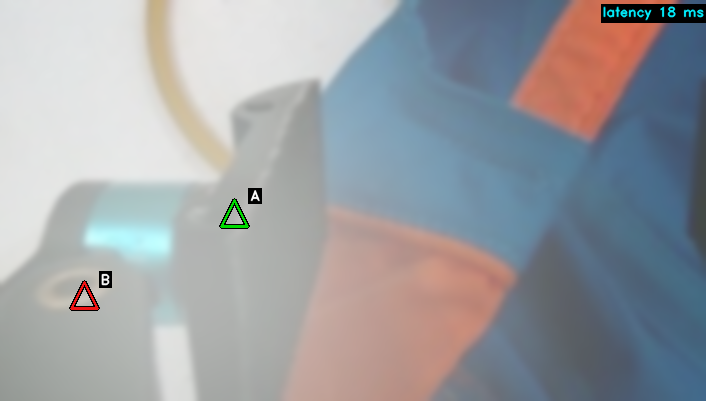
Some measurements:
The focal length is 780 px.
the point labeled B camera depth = 67 mm.
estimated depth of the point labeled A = 72 mm.
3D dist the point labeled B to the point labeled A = 14 mm.
